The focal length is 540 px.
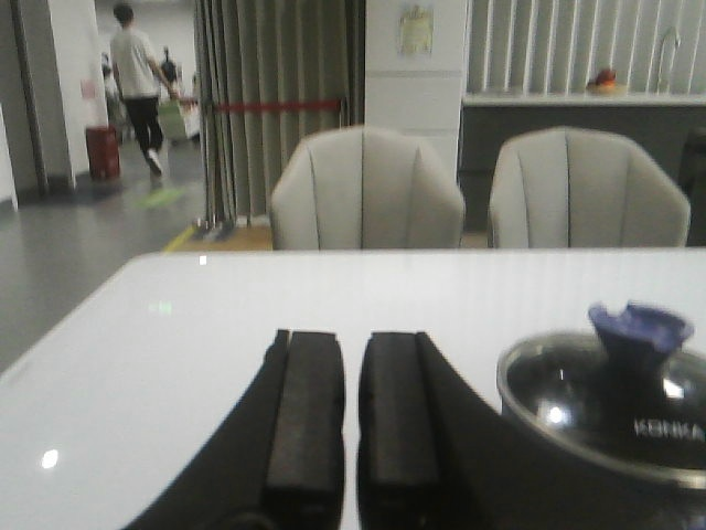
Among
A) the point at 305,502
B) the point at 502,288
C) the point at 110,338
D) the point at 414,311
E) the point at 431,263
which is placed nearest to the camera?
the point at 305,502

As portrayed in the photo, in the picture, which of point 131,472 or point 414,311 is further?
point 414,311

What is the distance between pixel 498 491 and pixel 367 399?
30mm

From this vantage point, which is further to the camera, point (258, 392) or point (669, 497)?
point (669, 497)

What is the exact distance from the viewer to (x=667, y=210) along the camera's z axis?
1.291 metres

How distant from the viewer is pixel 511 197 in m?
1.318

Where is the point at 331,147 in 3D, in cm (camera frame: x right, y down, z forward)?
(-5.8, -24.0, 139.4)

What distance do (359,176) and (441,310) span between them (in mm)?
767

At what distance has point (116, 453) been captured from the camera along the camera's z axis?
436 mm

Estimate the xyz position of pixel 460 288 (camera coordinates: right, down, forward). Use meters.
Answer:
(0.154, 0.069, 0.779)

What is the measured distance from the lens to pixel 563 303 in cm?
73.1

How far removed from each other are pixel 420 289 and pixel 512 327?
0.510 feet

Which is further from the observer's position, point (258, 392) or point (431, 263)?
point (431, 263)

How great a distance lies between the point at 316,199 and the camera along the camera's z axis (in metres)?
1.373

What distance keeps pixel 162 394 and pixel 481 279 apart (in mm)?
486

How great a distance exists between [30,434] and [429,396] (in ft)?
1.575

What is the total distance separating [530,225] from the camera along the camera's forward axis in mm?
1367

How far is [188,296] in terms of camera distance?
2.414ft

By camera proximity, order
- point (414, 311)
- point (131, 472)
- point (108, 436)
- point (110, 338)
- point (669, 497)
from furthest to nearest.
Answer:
point (414, 311), point (110, 338), point (108, 436), point (131, 472), point (669, 497)

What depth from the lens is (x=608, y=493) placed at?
0.072 meters

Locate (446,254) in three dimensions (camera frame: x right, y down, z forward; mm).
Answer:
(159, 24, 930)

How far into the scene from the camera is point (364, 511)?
0.080 metres

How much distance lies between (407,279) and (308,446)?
28.98 inches
